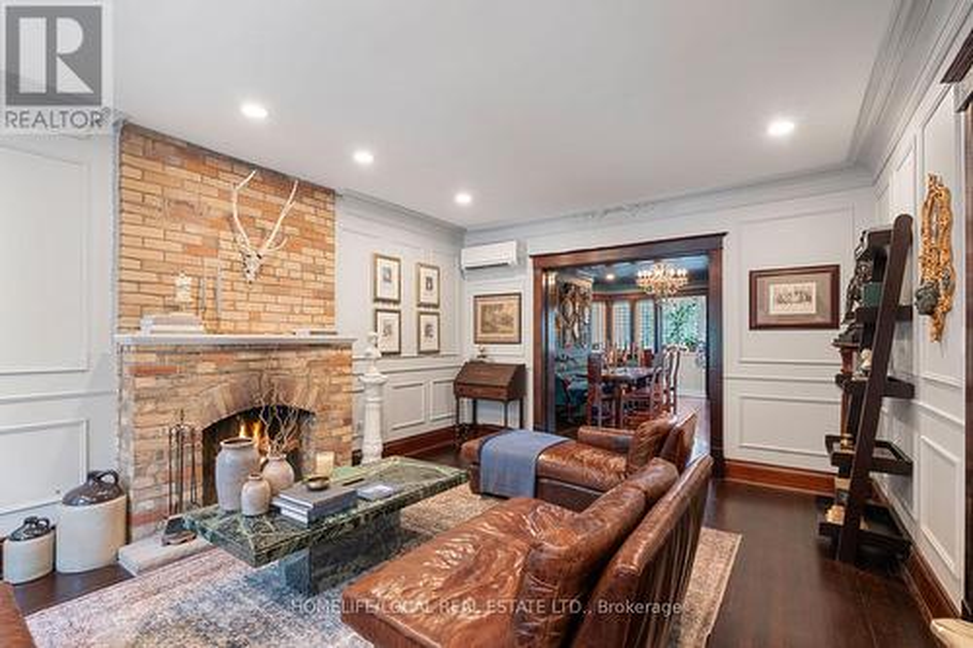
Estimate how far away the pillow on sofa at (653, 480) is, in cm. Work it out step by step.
Edges: (679, 471), (646, 505)
Physical size: about 18.8 cm
Size in the image = sqrt((679 - 646)^2 + (505 - 471)^2) = 47 px
Focal length: about 450 px
Distance from the camera = focal length * physical size / size in the image = 450 * 18.8 / 47 = 180.0 cm
